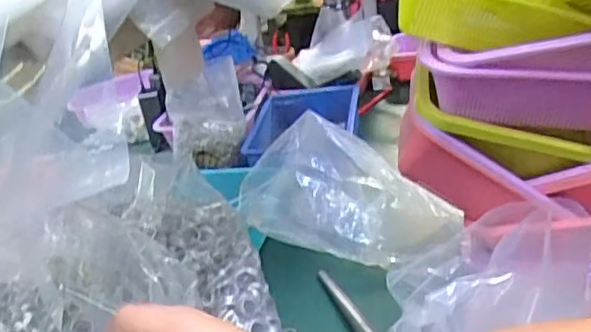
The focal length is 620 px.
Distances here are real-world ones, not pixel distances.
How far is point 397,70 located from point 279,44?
0.346 m

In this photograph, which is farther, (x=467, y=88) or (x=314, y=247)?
(x=314, y=247)

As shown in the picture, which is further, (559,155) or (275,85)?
(275,85)

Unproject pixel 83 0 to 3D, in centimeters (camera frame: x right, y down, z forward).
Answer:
(-18.2, -14.2, 52.7)

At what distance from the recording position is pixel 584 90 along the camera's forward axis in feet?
1.810

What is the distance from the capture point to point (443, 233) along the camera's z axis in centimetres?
89.0

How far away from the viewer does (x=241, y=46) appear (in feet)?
4.904

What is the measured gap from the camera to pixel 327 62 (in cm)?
139.1

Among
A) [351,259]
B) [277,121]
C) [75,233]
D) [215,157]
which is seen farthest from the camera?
[277,121]

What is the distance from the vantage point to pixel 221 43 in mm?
1455

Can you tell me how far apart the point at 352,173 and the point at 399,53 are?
0.537 meters

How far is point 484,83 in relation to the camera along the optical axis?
0.568 meters

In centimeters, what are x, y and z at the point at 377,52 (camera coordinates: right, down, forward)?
(18.0, -24.9, 135.7)

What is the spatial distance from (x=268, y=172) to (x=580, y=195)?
44.1cm

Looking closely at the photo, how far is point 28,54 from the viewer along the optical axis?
1.057 ft

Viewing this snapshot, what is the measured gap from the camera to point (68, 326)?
0.578m

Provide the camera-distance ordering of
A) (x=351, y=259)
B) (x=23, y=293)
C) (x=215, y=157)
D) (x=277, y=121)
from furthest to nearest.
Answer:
(x=277, y=121) → (x=215, y=157) → (x=351, y=259) → (x=23, y=293)

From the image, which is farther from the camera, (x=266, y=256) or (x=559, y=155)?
(x=266, y=256)

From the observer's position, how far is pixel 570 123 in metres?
0.586

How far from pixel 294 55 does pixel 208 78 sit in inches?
12.40

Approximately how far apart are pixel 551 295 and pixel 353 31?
0.812 m

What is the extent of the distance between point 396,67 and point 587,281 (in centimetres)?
83.3

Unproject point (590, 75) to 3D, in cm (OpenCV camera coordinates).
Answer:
(25.6, -7.8, 53.7)
